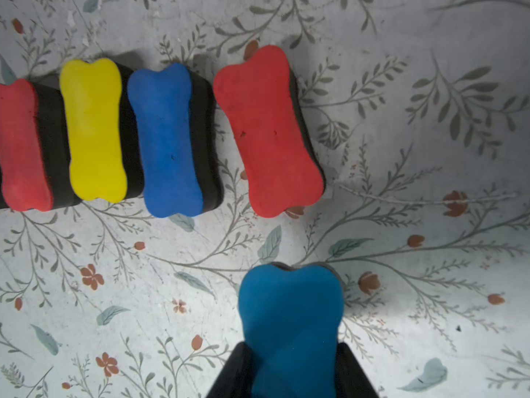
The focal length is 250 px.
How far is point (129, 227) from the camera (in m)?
0.164
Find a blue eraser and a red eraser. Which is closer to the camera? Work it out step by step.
Blue eraser: at (290, 304), depth ≈ 8.4 cm
Red eraser: at (269, 128), depth ≈ 11.5 cm
Comparison: 8.4 < 11.5
Closer: blue eraser
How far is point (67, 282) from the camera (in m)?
0.182
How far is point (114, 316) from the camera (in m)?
0.177
